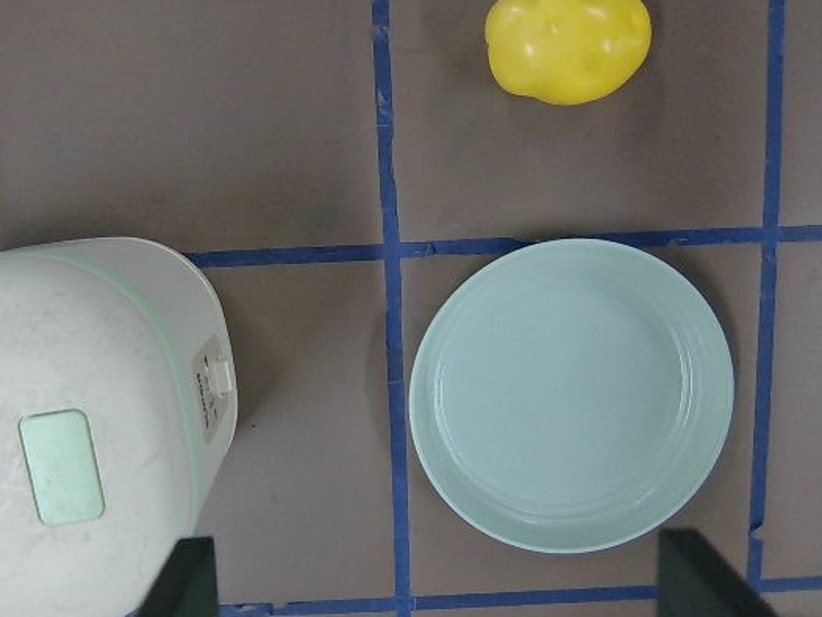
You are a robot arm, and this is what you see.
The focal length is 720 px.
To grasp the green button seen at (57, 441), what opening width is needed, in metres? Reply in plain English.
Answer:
To fit around the green button seen at (57, 441), the fingers should spread 0.026 metres.
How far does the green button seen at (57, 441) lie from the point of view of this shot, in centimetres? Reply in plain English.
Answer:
The green button seen at (57, 441) sits 27.7 centimetres from the camera.
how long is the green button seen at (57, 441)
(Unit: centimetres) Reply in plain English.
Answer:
In the real world, the longest dimension of the green button seen at (57, 441) is about 4.4 centimetres.
